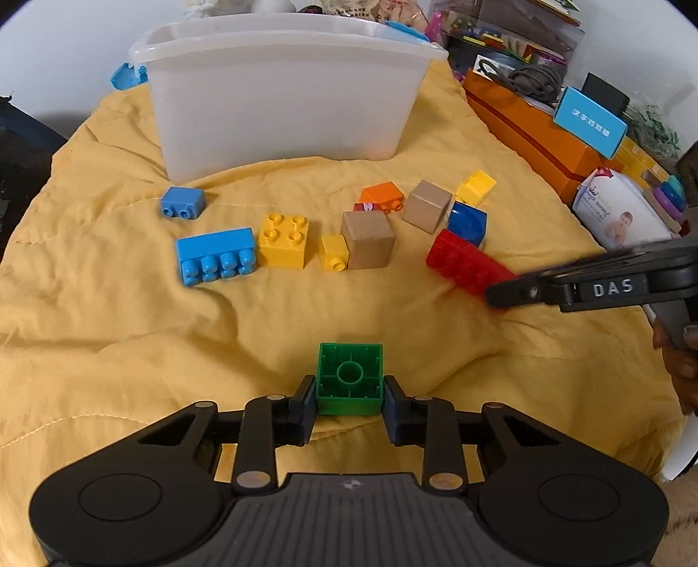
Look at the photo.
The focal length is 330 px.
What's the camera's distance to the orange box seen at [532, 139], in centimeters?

35.7

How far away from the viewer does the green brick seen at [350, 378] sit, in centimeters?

14.4

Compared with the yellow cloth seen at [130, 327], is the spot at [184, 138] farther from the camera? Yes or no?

Yes.

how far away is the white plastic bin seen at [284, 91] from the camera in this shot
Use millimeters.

202

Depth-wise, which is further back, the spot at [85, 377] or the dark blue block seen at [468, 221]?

dark blue block seen at [468, 221]

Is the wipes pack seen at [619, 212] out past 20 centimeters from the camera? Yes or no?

Yes.

